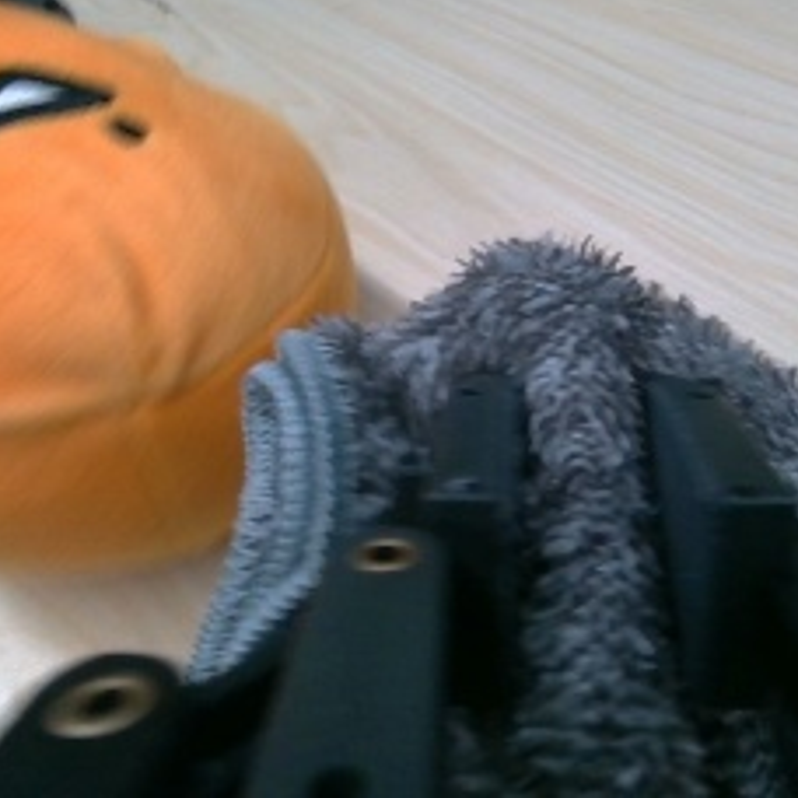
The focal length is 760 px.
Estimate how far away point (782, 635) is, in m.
0.065
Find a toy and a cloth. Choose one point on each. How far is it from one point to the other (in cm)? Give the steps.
Toy: at (26, 309), depth: about 11.9 cm
Cloth: at (586, 362), depth: about 10.3 cm
Offset across the image: about 8.7 cm
Depth offset = 11.9 - 10.3 = 1.6 cm
Total distance = sqrt(offset across the image^2 + depth offset^2) = sqrt(8.7^2 + 1.6^2) = 8.8 cm
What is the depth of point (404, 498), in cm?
9.4
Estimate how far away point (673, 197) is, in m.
0.268
